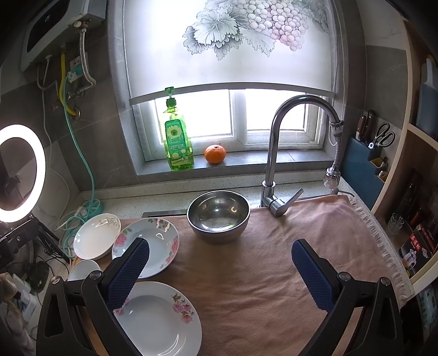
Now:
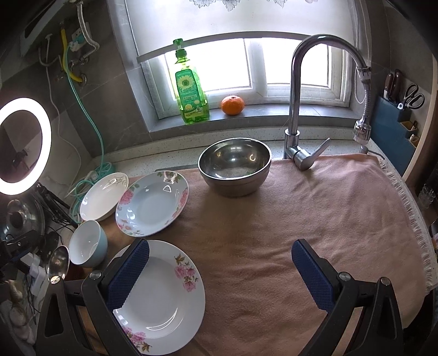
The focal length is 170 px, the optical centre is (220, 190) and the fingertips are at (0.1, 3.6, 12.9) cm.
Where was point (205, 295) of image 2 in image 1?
[201, 325]
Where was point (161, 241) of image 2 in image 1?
[158, 282]
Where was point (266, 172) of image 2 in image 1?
[246, 223]
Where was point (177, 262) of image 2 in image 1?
[174, 300]
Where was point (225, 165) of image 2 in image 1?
[210, 215]
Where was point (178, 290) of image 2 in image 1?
[177, 323]
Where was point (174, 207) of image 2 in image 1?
[167, 253]
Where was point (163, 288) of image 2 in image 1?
[163, 321]
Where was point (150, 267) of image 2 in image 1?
[150, 303]
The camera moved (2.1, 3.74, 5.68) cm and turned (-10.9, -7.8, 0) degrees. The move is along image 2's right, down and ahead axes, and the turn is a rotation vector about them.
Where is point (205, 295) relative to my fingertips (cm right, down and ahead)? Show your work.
Match in image 1: (201, 325)
Lens distortion: too large to triangulate
Depth ≈ 22.1 cm
Right of the camera ≈ -2.2 cm
Down from the camera ≈ 15.9 cm
From the fingertips = (right, down, depth) − fingertips = (-2.2, 15.9, 22.1) − (0.1, 3.6, 12.9) = (-2.3, 12.3, 9.2) cm
Would closing now pinch that exact spot? no
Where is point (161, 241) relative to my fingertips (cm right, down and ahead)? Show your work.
Match in image 1: (158, 282)
Lens distortion: too large to triangulate
Depth ≈ 27.0 cm
Right of the camera ≈ -10.1 cm
Down from the camera ≈ 8.7 cm
From the fingertips = (right, down, depth) − fingertips = (-10.1, 8.7, 27.0) − (0.1, 3.6, 12.9) = (-10.2, 5.1, 14.1) cm
Would closing now pinch that exact spot? no
